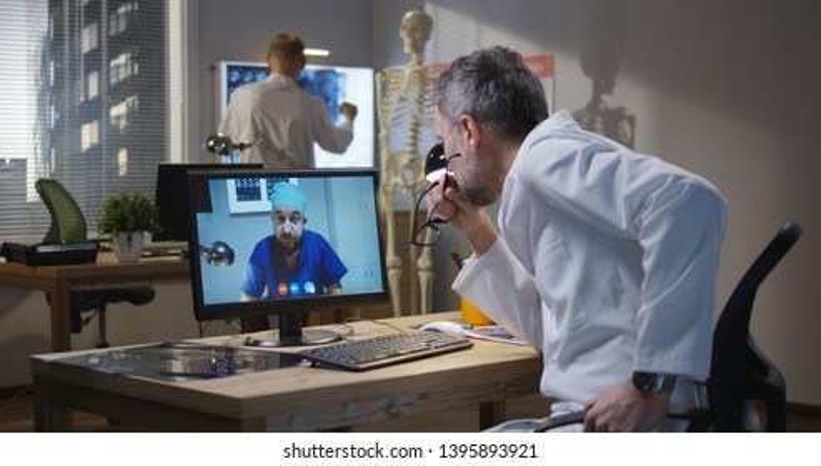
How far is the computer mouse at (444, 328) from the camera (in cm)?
319.1
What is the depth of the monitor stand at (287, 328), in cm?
304.1
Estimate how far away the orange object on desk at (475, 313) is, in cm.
331.4
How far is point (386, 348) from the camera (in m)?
2.756
